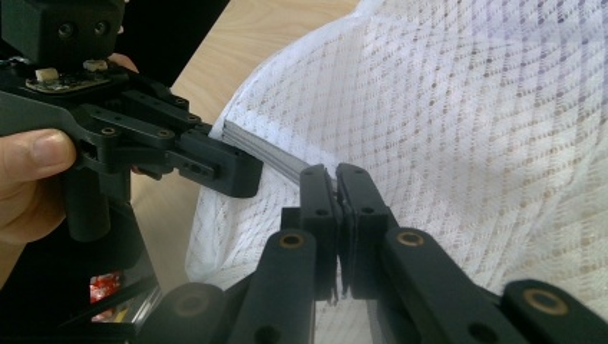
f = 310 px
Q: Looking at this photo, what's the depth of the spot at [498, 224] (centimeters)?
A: 11.9 cm.
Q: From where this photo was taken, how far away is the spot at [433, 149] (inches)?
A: 5.5 in.
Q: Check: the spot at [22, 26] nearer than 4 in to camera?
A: No.
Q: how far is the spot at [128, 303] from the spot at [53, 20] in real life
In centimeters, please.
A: 148.3 cm.
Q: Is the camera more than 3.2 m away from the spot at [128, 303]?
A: No.
